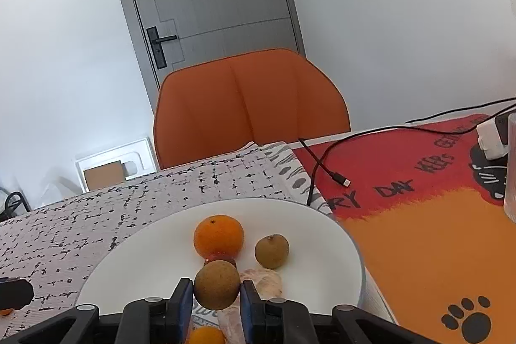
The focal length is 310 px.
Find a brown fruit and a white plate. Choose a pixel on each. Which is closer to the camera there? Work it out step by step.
Brown fruit: pixel (217, 279), depth ≈ 12.9 cm
White plate: pixel (322, 274), depth ≈ 20.7 cm
Depths: 12.9 < 20.7
Closer to the camera: brown fruit
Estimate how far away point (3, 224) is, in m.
0.521
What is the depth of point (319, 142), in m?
0.500
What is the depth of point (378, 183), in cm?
33.8
